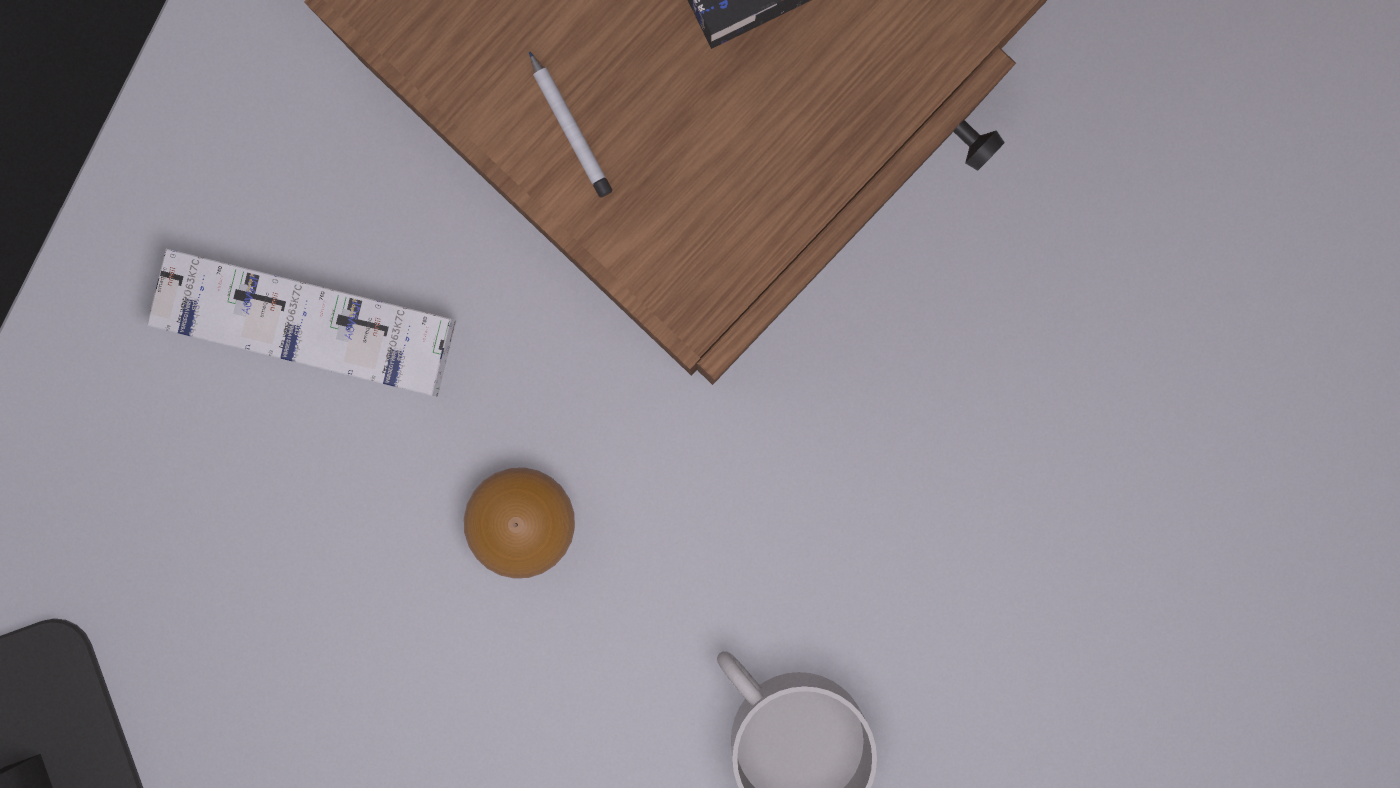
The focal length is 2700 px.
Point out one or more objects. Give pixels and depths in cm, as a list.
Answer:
- box (301, 322): 176.0 cm

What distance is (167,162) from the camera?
1801mm

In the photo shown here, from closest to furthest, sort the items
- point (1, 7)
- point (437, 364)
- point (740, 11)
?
point (740, 11)
point (437, 364)
point (1, 7)

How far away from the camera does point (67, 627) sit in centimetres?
178.9

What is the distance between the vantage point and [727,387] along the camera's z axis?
180.0cm

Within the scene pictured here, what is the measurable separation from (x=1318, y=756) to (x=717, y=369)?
0.547m

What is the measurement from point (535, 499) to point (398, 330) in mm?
144

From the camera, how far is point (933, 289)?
1800 mm

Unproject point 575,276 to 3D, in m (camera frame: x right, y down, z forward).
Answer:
(-0.083, -0.078, 1.800)

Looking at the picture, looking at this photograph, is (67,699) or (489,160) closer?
(489,160)

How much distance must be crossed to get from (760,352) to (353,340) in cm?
26.9

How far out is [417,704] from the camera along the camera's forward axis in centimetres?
179.8

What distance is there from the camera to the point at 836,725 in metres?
1.794

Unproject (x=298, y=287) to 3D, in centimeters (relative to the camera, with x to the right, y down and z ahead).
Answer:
(-26.2, -6.9, 176.1)

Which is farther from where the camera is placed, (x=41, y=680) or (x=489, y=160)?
(x=41, y=680)

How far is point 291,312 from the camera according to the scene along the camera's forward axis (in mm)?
1761

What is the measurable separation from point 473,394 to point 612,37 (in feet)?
1.155

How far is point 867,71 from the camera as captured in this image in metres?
1.530
